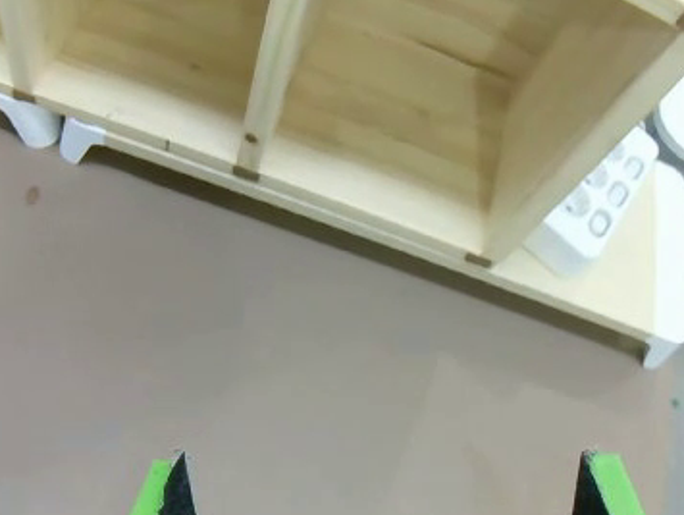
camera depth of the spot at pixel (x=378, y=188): 0.532m
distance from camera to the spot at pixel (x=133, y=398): 0.482m
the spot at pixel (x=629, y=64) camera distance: 0.364m
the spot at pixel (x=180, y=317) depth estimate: 0.519m
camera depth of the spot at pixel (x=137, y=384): 0.488m
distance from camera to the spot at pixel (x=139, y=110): 0.507m
